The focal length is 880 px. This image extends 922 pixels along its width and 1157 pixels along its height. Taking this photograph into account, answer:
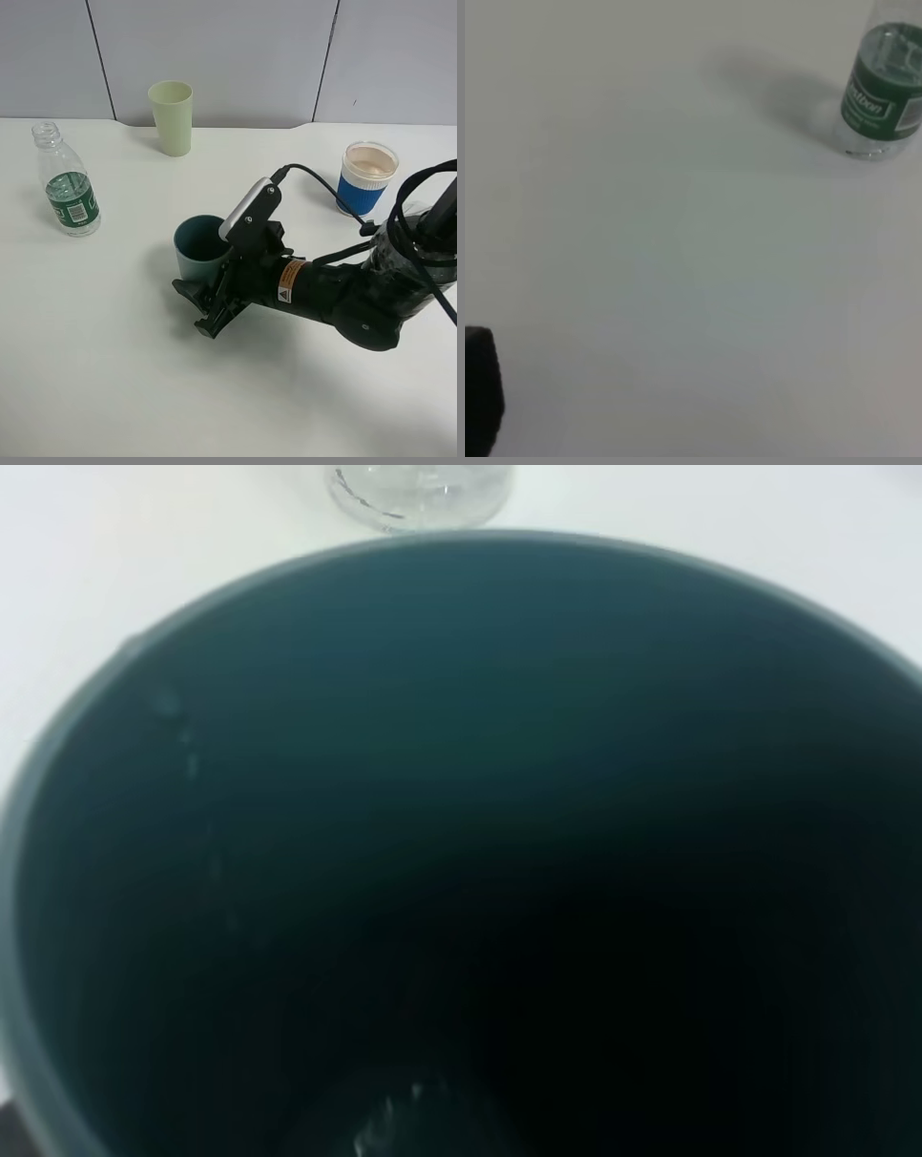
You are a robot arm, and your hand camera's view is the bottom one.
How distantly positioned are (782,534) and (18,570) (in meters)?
0.245

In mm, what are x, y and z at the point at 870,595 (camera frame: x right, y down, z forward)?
(133, -71, 289)

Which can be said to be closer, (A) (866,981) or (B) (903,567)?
(A) (866,981)

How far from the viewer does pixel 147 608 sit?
0.264m

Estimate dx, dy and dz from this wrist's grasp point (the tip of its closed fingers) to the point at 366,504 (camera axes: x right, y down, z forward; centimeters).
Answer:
(-3.5, -13.1, 17.2)

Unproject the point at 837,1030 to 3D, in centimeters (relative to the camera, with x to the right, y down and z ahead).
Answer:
(4.5, 2.6, 10.6)

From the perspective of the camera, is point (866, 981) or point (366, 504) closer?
point (866, 981)

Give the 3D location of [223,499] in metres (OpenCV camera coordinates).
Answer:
(-0.080, -0.104, 0.295)

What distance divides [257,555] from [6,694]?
0.087m

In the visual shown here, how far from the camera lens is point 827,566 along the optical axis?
11.61 inches

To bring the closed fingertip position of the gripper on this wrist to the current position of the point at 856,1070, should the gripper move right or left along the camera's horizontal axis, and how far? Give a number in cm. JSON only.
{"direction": "right", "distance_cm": 4.3}

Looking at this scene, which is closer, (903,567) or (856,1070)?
(856,1070)

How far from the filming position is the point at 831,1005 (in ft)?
0.353

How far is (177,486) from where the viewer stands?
296mm

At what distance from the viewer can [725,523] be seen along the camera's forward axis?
30.1cm

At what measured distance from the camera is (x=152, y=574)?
10.67 inches

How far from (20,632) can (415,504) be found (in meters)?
0.126

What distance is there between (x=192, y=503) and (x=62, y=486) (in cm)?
4.3

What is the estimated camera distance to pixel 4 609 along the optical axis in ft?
0.845

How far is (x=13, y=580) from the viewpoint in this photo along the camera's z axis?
0.866 feet

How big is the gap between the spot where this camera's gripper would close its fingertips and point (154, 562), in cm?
21.2

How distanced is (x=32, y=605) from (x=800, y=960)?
23.6cm

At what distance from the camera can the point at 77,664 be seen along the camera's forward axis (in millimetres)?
249

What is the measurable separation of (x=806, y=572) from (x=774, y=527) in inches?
0.84
